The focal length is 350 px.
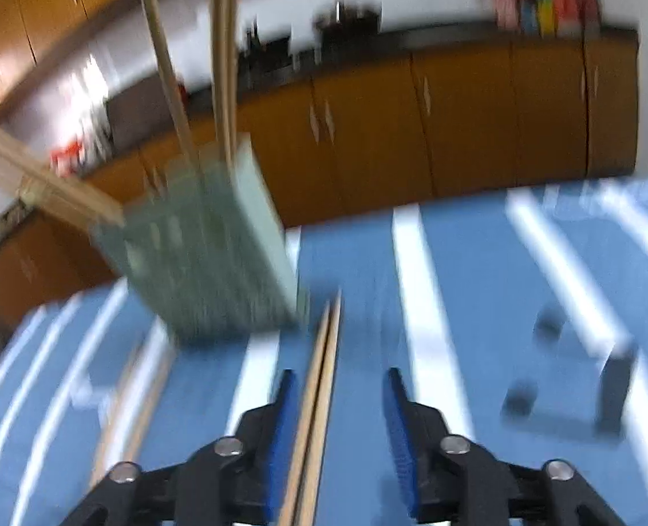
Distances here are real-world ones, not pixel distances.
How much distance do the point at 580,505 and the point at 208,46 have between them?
199.8 centimetres

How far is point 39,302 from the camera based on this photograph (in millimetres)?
1298

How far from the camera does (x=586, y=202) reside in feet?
1.019

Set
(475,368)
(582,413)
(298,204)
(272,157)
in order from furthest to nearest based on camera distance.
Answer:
(298,204)
(272,157)
(475,368)
(582,413)

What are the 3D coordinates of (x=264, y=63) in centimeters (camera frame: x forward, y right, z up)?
(130.9, -25.7, 85.0)

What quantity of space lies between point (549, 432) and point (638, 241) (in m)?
0.233

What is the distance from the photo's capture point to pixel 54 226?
4.750 feet

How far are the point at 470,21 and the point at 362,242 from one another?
5.825 ft

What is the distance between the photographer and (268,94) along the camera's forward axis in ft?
3.884

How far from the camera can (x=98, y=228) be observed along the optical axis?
214 millimetres

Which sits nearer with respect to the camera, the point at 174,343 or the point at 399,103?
the point at 174,343

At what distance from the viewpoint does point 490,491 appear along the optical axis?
0.055 meters

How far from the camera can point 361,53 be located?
1120mm

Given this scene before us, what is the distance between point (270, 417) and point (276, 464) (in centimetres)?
1.7

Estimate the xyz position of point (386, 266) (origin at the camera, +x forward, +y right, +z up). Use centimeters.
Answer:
(31.6, 5.7, -0.3)

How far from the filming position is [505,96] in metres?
1.146

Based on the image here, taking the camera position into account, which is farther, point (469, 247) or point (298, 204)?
point (298, 204)

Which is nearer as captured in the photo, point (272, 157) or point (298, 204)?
point (272, 157)

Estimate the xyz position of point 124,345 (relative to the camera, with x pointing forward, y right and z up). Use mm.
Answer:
(337, -222, -86)

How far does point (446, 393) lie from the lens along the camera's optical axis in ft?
0.643

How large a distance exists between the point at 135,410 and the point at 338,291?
0.211 m

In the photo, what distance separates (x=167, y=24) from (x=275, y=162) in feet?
3.612

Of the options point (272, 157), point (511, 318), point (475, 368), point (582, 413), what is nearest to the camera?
point (582, 413)
